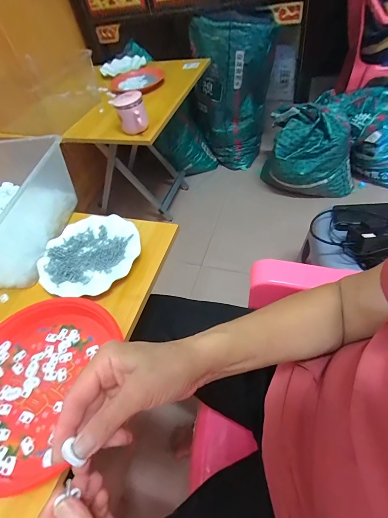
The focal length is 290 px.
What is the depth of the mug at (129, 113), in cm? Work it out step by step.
Edges: (124, 92), (138, 134)
True size ≈ 12.2 cm
Size in the image = sqrt((138 - 124)^2 + (134 - 92)^2) = 44 px
Distance = focal length * true size / size in the image = 290 * 12.2 / 44 = 80.4 cm
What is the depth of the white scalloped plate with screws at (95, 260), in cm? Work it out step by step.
Edges: (41, 256), (138, 255)
True size ≈ 17.7 cm
Size in the image = sqrt((138 - 41)^2 + (256 - 255)^2) = 97 px
Distance = focal length * true size / size in the image = 290 * 17.7 / 97 = 52.9 cm
